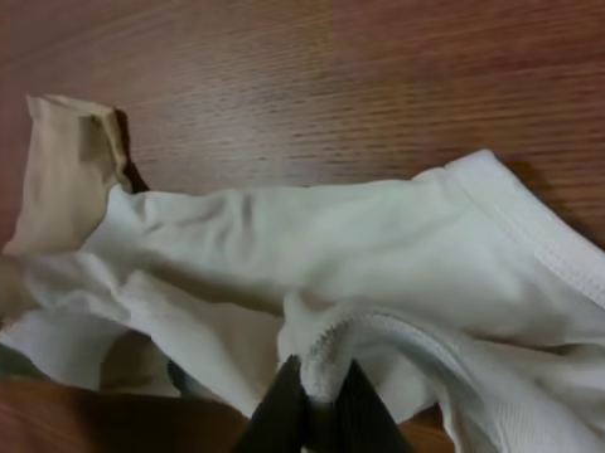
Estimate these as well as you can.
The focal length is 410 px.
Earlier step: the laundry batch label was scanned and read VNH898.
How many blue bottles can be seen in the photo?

None, there are no blue bottles

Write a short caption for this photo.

White and tan fabric on dark wood

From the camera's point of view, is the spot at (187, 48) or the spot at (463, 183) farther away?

I think the spot at (187, 48).

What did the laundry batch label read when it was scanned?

VNH898

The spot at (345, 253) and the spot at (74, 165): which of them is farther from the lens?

That's the spot at (74, 165).

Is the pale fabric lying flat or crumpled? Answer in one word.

Crumpled

